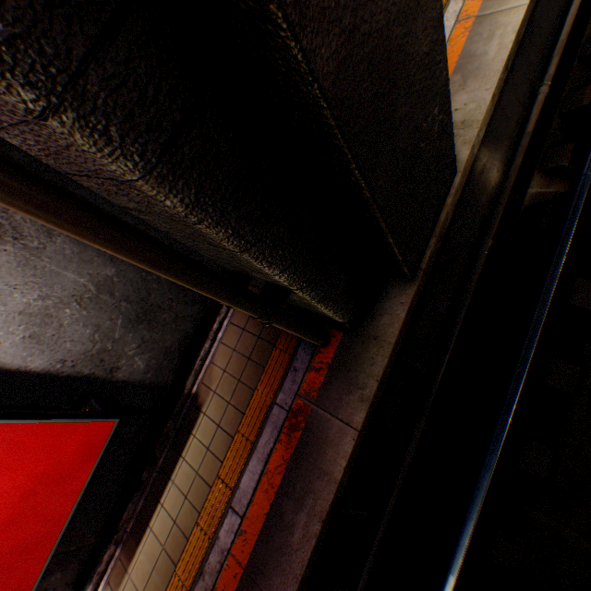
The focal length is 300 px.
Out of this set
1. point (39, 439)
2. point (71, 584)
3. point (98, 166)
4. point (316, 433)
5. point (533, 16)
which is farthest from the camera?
point (533, 16)

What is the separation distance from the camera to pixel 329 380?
366cm

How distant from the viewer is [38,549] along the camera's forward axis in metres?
3.01

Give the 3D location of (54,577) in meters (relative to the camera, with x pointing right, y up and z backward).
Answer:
(-3.22, -3.76, -3.94)

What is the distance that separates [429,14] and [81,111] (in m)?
2.38

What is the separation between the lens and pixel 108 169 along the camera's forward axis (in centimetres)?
143

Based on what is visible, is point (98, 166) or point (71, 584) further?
point (71, 584)

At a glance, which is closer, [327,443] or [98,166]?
[98,166]

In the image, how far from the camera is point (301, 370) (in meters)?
3.88

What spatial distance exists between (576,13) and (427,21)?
5.72m

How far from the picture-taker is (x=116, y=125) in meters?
1.22

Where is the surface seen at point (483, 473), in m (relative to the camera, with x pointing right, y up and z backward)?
(2.11, -1.99, -3.31)

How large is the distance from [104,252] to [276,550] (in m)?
3.88

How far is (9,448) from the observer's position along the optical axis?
2586 millimetres

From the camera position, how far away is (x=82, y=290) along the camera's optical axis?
3.29 meters

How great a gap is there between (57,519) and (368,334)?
3883 mm

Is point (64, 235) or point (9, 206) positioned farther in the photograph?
point (64, 235)

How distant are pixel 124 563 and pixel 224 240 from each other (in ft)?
17.2

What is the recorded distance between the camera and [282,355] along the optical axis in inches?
161

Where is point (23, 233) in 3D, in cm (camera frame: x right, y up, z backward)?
(-256, 59, -278)

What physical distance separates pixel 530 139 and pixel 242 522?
7011mm

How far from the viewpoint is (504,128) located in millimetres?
4414

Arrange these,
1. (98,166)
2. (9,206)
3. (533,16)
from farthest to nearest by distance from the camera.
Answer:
1. (533,16)
2. (98,166)
3. (9,206)
